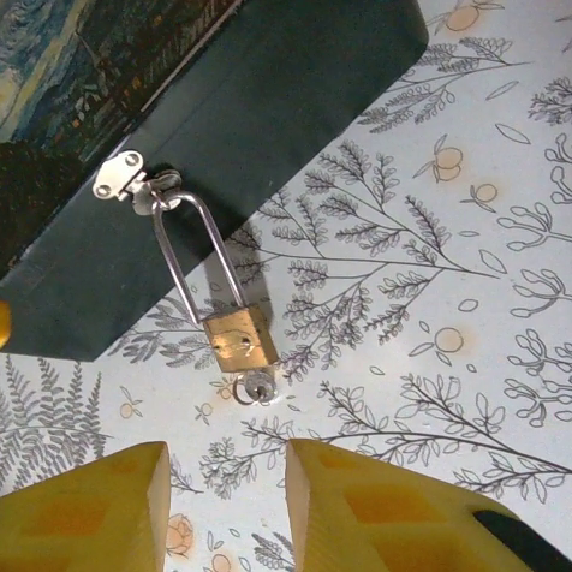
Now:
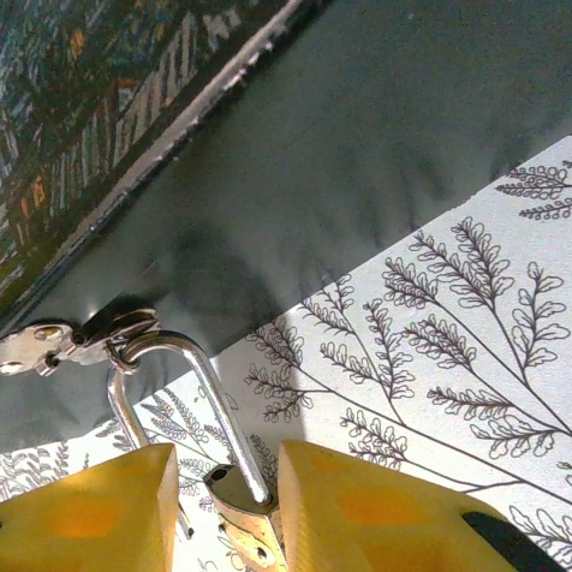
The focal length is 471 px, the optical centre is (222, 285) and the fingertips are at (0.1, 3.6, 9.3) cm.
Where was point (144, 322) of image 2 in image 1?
[176, 181]
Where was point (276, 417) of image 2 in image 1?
[247, 284]
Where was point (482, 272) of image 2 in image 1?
[355, 164]
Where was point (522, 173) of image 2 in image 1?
[368, 113]
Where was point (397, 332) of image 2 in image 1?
[315, 208]
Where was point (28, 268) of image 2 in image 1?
[130, 115]
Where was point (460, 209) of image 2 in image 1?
[341, 137]
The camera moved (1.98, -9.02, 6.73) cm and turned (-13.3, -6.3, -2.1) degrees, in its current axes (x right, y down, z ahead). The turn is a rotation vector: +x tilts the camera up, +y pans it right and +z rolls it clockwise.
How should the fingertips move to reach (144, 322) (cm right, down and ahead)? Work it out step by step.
Same point in image 1: (176, 181)
Lens distortion: small
With the camera's turn undone = (176, 181) rotated by (13.3, 6.3, 2.1) degrees = (233, 58)
Shift in y = 58 - 322 = -264 px
Pixels from centre = 58 - 285 = -227 px
Depth = (focal length * move down - pixels from centre * move ahead) / shift = (471 * (-9.02) - (-227) * 6.73) / (-264) = (-4248.42 - (-1527.71)) / (-264) = -2720.71 / (-264) = 10.3 cm
Right of the camera = (x - centre x) * depth / focal length = (144 - 222) * 10.3 / 471 = -1.7 cm
Down from the camera = (y - centre y) * depth / focal length = (322 - 285) * 10.3 / 471 = 0.8 cm
From the fingertips = (right, down, depth) - fingertips = (-1.7, 0.8, 10.3) - (0.1, 3.6, 9.3) = (-1.8, -2.8, 1.0) cm
If I closed now, would that point be between the fingertips? no
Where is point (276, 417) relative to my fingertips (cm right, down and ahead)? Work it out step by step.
Same point in image 1: (247, 284)
Lens distortion: small
With the camera's turn undone = (247, 284) rotated by (13.3, 6.3, 2.1) degrees = (303, 174)
Shift in y = 174 - 417 = -243 px
Pixels from centre = 174 - 285 = -111 px
Depth = (focal length * move down - pixels from centre * move ahead) / shift = (471 * (-9.02) - (-111) * 6.73) / (-243) = (-4248.42 - (-747.03)) / (-243) = -3501.39 / (-243) = 14.4 cm
Right of the camera = (x - centre x) * depth / focal length = (276 - 222) * 14.4 / 471 = 1.7 cm
Down from the camera = (y - centre y) * depth / focal length = (417 - 285) * 14.4 / 471 = 4.0 cm
From the fingertips = (right, down, depth) - fingertips = (1.7, 4.0, 14.4) - (0.1, 3.6, 9.3) = (1.6, 0.4, 5.1) cm
If I closed now, would that point be between the fingertips? no
